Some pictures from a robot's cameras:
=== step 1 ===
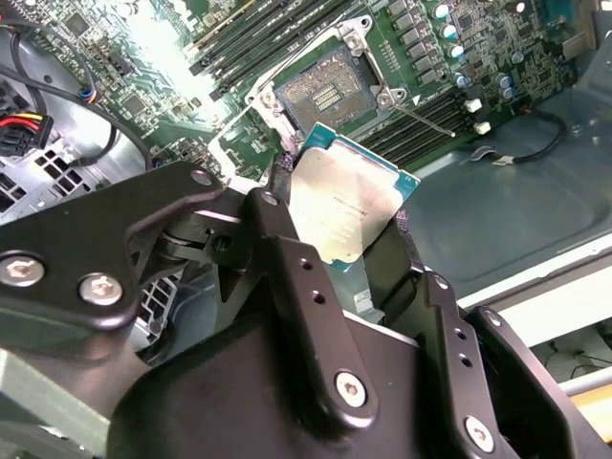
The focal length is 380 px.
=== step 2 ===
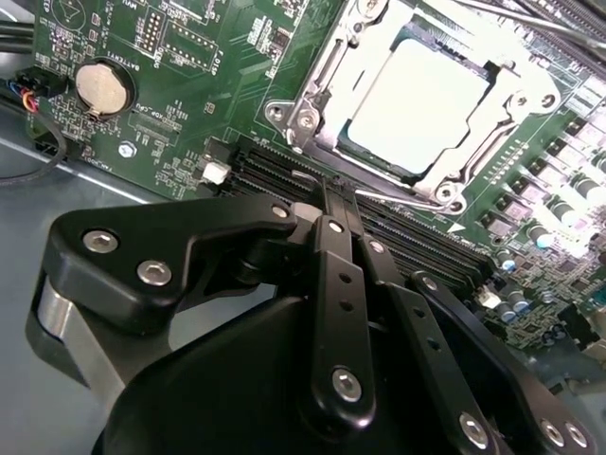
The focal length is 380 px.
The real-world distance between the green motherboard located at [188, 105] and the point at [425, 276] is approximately 5 in.
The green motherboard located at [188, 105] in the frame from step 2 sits 6 in from the camera.
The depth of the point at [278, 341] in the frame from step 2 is 3 in.
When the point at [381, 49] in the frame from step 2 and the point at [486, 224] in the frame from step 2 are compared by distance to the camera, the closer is the point at [381, 49] in the frame from step 2.
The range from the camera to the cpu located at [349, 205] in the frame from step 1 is 6 in.
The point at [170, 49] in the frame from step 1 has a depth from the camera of 10 in.
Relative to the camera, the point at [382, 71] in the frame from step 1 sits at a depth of 11 in.
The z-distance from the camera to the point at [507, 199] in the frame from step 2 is 7 in.
